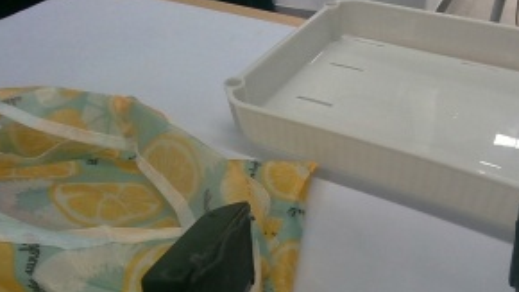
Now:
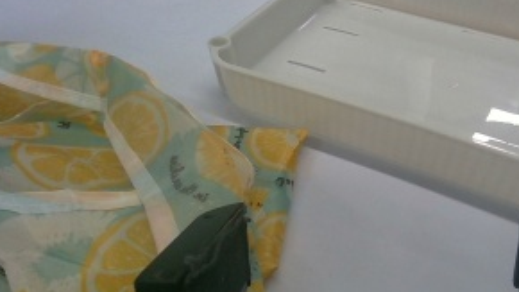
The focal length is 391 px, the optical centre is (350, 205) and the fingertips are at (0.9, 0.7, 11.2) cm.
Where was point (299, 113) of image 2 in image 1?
[309, 146]
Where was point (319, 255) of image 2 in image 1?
[330, 280]
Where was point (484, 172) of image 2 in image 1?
[485, 198]
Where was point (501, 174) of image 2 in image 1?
[502, 200]
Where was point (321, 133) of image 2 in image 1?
[330, 164]
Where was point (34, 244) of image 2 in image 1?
[78, 275]
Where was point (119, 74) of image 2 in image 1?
[142, 117]
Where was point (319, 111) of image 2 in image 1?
[327, 145]
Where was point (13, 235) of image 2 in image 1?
[59, 268]
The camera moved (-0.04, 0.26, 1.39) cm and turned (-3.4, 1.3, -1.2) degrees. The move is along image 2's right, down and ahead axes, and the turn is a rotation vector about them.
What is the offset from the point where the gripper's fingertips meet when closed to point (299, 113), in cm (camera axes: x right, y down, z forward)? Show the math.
Match in image 1: (309, 146)
Lens distortion: small
Without the rotation = (309, 146) rotated by (3.4, -1.3, 1.2) degrees = (301, 121)
Disparity in y = 121 − 113 = 8 px, too small to triangulate
Depth ≈ 25.5 cm
Right of the camera = (x − centre x) × depth ÷ focal length = (299 − 350) × 25.5 ÷ 391 = -3.3 cm
Down from the camera = (y − centre y) × depth ÷ focal length = (113 − 205) × 25.5 ÷ 391 = -6.0 cm
Offset = (right, down, depth) − fingertips = (-3.3, -6.0, 25.5) − (0.9, 0.7, 11.2) = (-4.2, -6.7, 14.3) cm
Between the fingers? no
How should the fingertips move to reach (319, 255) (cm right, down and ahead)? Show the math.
Match in image 1: (330, 280)
Lens distortion: small
Without the rotation = (330, 280) rotated by (3.4, -1.3, 1.2) degrees = (320, 256)
Disparity in x = 320 − 319 = 1 px, too small to triangulate
Depth ≈ 21.1 cm
Right of the camera = (x − centre x) × depth ÷ focal length = (319 − 350) × 21.1 ÷ 391 = -1.7 cm
Down from the camera = (y − centre y) × depth ÷ focal length = (255 − 205) × 21.1 ÷ 391 = 2.7 cm
Offset = (right, down, depth) − fingertips = (-1.7, 2.7, 21.1) − (0.9, 0.7, 11.2) = (-2.6, 2.0, 9.9) cm
Between the fingers? no
